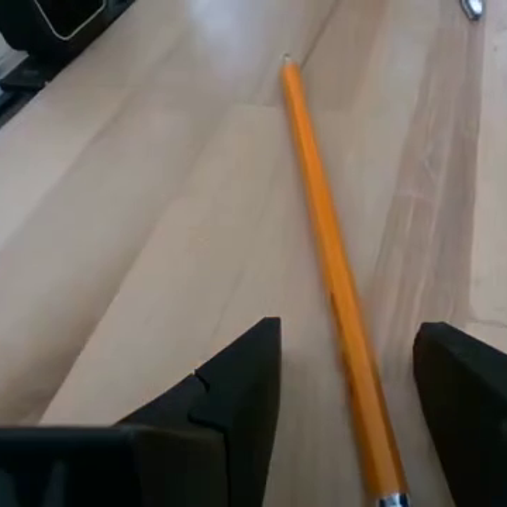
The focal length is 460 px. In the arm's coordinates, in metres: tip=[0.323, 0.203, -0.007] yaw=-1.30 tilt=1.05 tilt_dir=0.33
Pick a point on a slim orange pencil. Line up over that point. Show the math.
Slim orange pencil: at (328, 268)
Going straight down, the gripper lands at: (347, 337)
Error right in the picture ≈ -0.004 m
Error up in the picture ≈ 0.021 m
Picture right, in the arm's axes = (cos(yaw), sin(yaw)) = (cos(-1.30), sin(-1.30)) = (0.267, -0.964)
Picture up, in the arm's axes = (-sin(yaw), cos(yaw)) = (0.964, 0.267)
Move = error right × picture right + error up × picture up = -0.004 × (0.267, -0.964) + 0.021 × (0.964, 0.267) = (0.019, 0.009) m
Goal = tip + move = (0.323, 0.203) + (0.019, 0.009) = (0.342, 0.212) m
Distance to move = √(0.019² + 0.009²) = 0.021 m
Lined up before the move (within 0.02 m)? 0.021 ≥ 0.02, so no
